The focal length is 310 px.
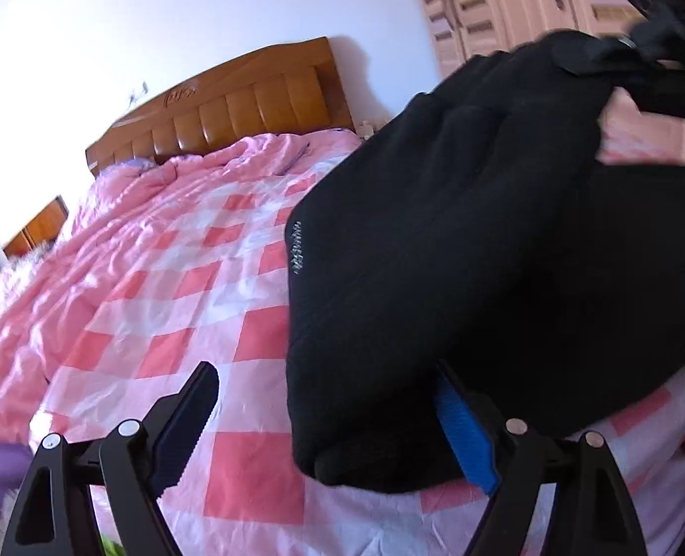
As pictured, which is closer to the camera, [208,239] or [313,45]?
[208,239]

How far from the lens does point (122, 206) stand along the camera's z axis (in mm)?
911

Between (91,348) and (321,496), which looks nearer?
(321,496)

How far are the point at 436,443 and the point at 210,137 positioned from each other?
176.8cm

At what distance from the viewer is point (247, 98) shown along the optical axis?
4.550 ft

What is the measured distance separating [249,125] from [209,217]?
126.7 centimetres

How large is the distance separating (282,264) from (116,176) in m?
1.490

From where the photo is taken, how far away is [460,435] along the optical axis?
7.8cm

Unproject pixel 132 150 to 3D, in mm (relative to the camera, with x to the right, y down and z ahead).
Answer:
(-1283, -809, 1450)

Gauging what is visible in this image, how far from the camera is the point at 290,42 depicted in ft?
4.362

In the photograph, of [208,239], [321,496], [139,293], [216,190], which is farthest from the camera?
[216,190]

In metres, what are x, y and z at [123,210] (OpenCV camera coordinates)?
(-0.807, -0.260, 0.908)

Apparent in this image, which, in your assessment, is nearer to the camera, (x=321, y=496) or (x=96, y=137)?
(x=321, y=496)

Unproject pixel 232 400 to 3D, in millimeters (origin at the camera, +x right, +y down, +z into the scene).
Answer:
(-69, 78, 175)

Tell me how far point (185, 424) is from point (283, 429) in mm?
90

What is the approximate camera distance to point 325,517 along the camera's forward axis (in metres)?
0.110

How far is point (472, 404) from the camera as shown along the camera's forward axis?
3.11 inches

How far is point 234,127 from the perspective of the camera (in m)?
1.447

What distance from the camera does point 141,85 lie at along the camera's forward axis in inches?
51.86

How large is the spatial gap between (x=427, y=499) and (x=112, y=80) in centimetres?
235.4

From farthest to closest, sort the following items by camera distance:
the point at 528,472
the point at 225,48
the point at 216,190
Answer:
the point at 225,48
the point at 216,190
the point at 528,472

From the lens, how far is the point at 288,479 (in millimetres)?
129

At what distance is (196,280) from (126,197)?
0.967 metres
